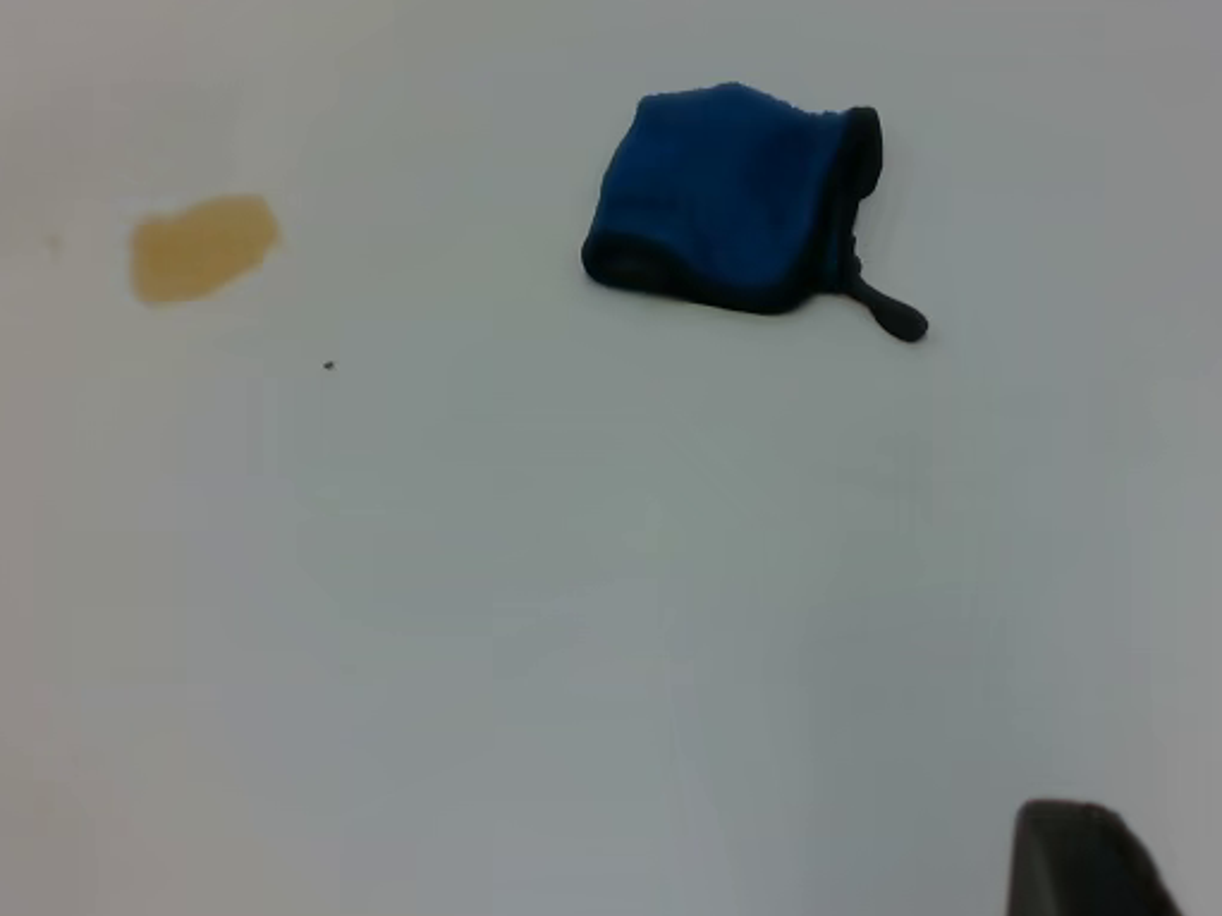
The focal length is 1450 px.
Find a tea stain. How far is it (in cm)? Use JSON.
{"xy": [204, 245], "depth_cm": 64.4}
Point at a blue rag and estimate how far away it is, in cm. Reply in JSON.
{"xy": [735, 199], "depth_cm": 62.4}
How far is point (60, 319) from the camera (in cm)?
62.6
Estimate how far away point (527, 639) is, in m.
0.527
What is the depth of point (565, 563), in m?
0.544
